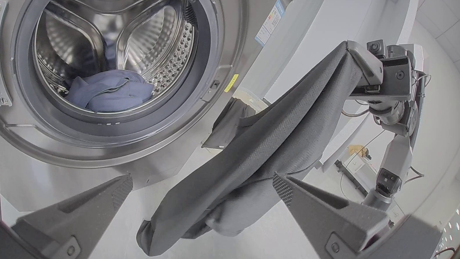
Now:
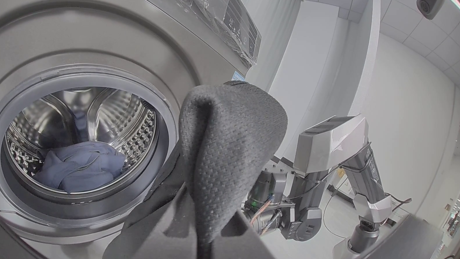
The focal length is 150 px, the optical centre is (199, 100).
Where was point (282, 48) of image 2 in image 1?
[315, 11]
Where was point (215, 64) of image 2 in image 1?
out of view
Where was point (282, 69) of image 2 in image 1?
[312, 32]
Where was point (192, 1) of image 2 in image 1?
out of view
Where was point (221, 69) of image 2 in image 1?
out of view
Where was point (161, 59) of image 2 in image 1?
out of view
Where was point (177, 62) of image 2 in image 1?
out of view
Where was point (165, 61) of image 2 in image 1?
out of view
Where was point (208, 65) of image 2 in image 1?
out of view
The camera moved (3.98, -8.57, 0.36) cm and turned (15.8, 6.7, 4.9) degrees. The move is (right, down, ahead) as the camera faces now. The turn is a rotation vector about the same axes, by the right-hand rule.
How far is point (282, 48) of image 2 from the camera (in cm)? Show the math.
Match in image 1: (315, 11)
Lens distortion: too large to triangulate
Depth ≈ 216.1 cm
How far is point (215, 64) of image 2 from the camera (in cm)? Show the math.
Match in image 1: out of view, so can't triangulate
Depth ≈ 27.3 cm
